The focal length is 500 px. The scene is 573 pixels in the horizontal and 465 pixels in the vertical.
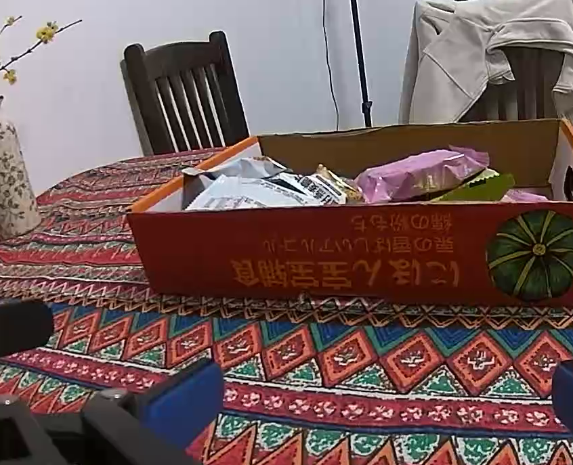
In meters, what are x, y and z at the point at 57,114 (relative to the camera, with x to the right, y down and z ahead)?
(-0.442, -0.219, 0.871)

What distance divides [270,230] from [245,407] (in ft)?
0.374

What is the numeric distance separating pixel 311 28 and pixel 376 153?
145.7cm

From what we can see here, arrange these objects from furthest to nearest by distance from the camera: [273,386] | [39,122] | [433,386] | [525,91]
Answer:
1. [525,91]
2. [39,122]
3. [273,386]
4. [433,386]

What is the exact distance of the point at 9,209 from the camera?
63.6 cm

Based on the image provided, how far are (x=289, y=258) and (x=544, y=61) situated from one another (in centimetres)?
107.6

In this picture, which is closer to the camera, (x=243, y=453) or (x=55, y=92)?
(x=243, y=453)

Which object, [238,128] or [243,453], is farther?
[238,128]

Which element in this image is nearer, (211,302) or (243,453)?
(243,453)

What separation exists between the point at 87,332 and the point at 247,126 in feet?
3.597

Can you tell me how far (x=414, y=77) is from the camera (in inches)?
48.53

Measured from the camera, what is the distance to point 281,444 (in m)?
0.221

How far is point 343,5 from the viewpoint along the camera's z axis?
179.3 centimetres

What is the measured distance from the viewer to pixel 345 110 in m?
1.957

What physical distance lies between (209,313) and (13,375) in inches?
6.22

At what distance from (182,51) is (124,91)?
212 mm

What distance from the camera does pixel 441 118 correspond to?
119.1 centimetres

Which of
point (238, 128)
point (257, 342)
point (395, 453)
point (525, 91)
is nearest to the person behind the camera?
point (395, 453)

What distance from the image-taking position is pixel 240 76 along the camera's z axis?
1.435 m

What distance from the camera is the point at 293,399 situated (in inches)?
9.79

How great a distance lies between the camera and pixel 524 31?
3.473ft

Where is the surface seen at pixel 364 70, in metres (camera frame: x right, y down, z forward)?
(0.290, -0.635, 1.890)

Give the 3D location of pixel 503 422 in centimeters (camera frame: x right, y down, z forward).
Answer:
(9.4, 8.6, 19.9)
